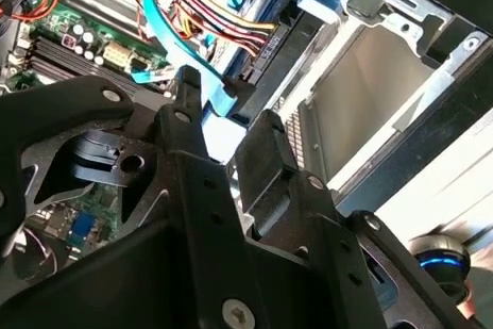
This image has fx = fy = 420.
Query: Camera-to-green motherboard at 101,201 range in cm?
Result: Approx. 46 cm
